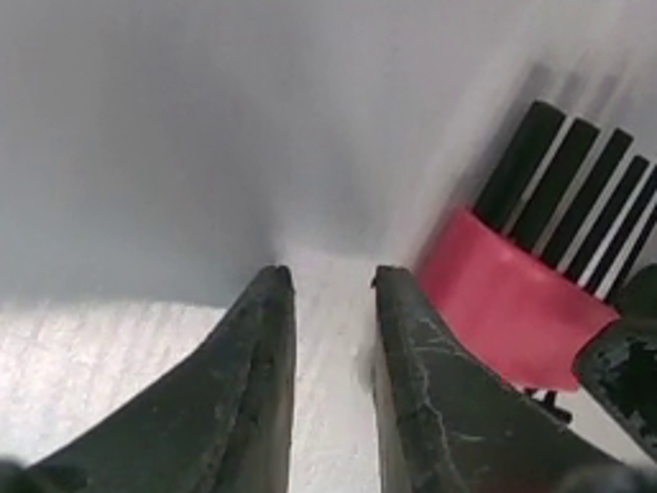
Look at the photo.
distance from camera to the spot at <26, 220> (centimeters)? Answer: 13.2
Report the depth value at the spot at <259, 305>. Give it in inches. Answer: 4.9
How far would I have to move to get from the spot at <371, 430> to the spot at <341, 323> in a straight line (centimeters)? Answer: 2.5
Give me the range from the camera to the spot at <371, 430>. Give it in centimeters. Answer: 17.6
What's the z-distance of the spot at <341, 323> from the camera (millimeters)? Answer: 161
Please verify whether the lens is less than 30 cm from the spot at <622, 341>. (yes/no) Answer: Yes
